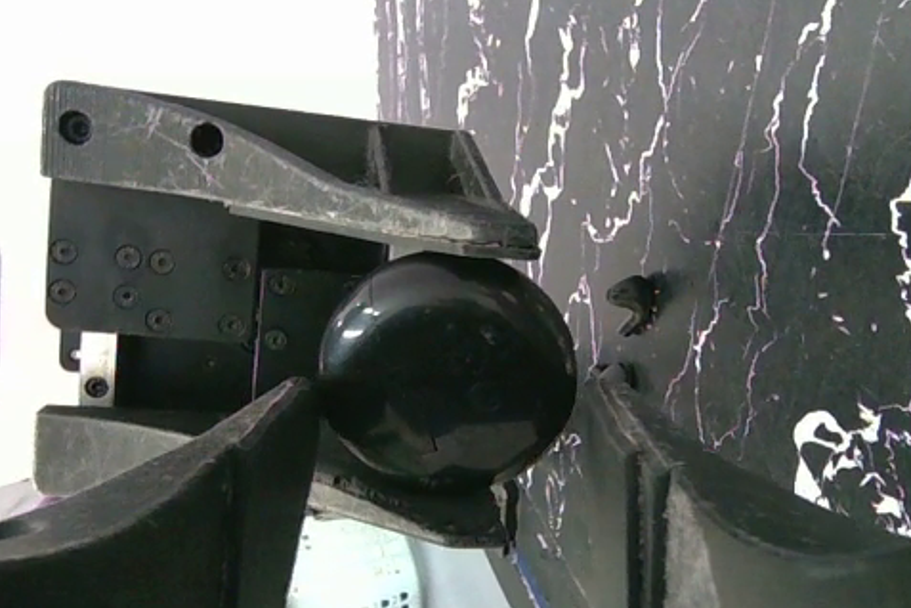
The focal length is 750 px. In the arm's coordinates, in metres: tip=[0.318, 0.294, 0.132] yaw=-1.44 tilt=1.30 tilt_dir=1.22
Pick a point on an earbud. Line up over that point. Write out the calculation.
Earbud: at (636, 301)
Spot straight below the gripper: (449, 390)
Error right in the image ≈ -0.106 m (measured parallel to the ground, though from here the point appears right of the landing spot)
Error up in the image ≈ -0.039 m (measured parallel to the ground, though from here the point appears above the landing spot)
Image right, in the arm's axes = (cos(yaw), sin(yaw)) = (cos(-1.44), sin(-1.44)) = (0.130, -0.991)
Image up, in the arm's axes = (-sin(yaw), cos(yaw)) = (0.991, 0.130)
Move = error right * image right + error up * image up = -0.106 * (0.130, -0.991) + (-0.039) * (0.991, 0.130) = (-0.052, 0.100) m
Goal = tip + move = (0.318, 0.294) + (-0.052, 0.100) = (0.266, 0.394) m
Distance to move = sqrt((-0.052)^2 + 0.100^2) = 0.113 m
Already lined up (within 0.02 m)? 0.113 >= 0.02, so no
